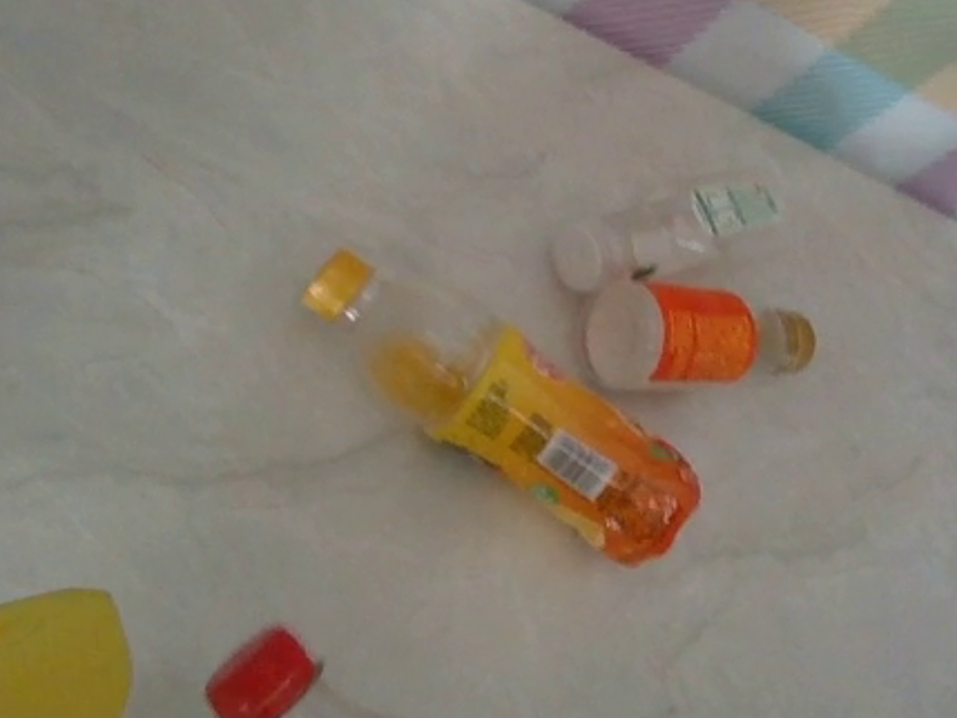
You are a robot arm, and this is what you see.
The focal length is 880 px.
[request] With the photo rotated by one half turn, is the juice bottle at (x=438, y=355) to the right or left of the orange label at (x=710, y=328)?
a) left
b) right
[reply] b) right
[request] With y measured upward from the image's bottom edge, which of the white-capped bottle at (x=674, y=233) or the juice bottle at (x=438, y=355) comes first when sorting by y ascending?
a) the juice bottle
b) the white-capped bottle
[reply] a) the juice bottle
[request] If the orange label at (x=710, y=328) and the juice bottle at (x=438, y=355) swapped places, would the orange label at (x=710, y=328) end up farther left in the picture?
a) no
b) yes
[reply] b) yes
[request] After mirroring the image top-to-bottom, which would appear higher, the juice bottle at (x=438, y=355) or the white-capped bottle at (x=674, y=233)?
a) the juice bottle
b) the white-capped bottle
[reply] a) the juice bottle
